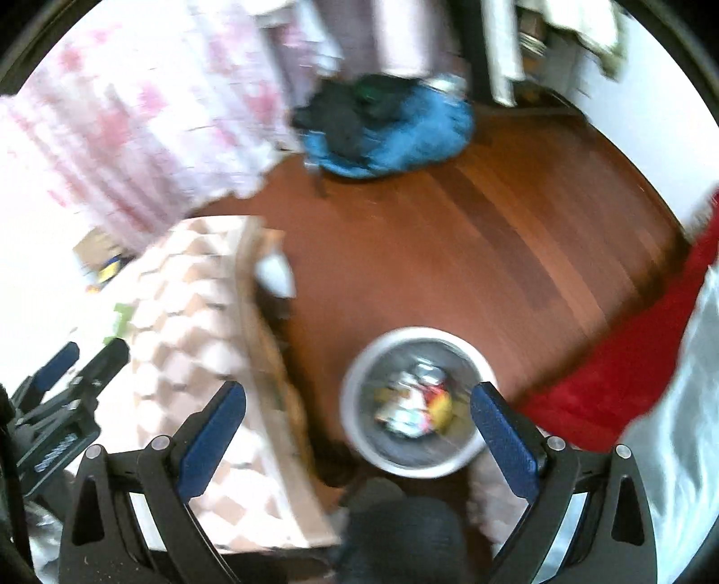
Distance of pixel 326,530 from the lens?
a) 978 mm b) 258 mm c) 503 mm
b)
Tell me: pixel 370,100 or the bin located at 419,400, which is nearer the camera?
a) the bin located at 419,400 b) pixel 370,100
a)
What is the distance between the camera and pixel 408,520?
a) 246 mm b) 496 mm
a)
